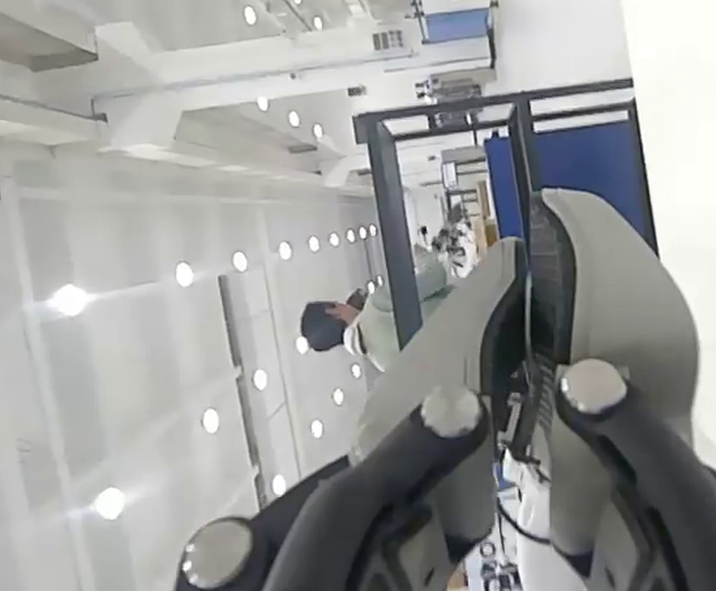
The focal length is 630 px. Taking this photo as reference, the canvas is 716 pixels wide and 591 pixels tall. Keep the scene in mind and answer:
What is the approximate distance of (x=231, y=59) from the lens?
5481 mm

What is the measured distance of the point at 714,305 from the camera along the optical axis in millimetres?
572

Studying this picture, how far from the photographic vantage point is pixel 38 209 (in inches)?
192.31

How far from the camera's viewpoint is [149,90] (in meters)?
5.59

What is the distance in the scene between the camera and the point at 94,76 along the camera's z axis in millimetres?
5462

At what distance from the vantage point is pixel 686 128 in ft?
1.87

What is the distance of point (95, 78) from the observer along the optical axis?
5472 mm

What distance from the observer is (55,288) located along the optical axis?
496.3 centimetres

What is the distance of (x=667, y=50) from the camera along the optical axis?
58.9 centimetres

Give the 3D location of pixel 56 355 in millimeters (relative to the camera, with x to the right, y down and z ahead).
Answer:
(-2046, 424, 4914)
